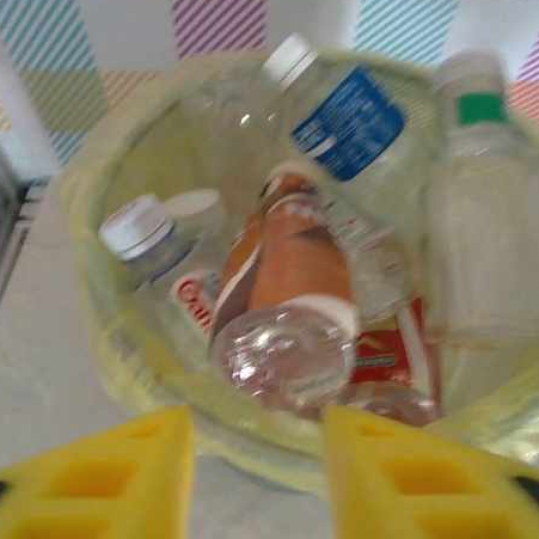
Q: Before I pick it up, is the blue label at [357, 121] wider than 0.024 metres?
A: Yes.
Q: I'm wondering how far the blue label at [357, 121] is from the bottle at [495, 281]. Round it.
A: 12 centimetres.
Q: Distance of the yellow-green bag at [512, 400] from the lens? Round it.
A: 19 centimetres.
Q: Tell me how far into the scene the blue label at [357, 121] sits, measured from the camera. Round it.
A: 28 centimetres.
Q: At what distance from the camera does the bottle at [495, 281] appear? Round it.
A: 22 centimetres.
